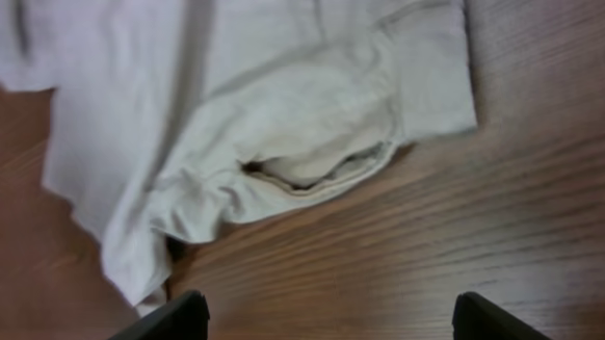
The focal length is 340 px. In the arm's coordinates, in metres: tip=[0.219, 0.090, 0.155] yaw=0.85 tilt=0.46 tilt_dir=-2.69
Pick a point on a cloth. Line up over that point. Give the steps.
Cloth: pixel (239, 104)
Spot straight below the gripper: (427, 182)
Error right in the picture ≈ -0.150 m
Error up in the picture ≈ 0.054 m
Picture right, in the arm's axes = (cos(yaw), sin(yaw)) = (cos(0.85), sin(0.85)) = (0.660, 0.751)
Picture up, in the arm's axes = (-sin(yaw), cos(yaw)) = (-0.751, 0.660)
Move = error right × picture right + error up × picture up = -0.150 × (0.660, 0.751) + 0.054 × (-0.751, 0.660) = (-0.140, -0.077) m
New position = tip + move = (0.219, 0.090) + (-0.140, -0.077) = (0.079, 0.013) m
Length of the move = √((-0.140)² + (-0.077)²) = 0.160 m
Lined up to begin with (within 0.02 m)? 0.160 ≥ 0.02, so no
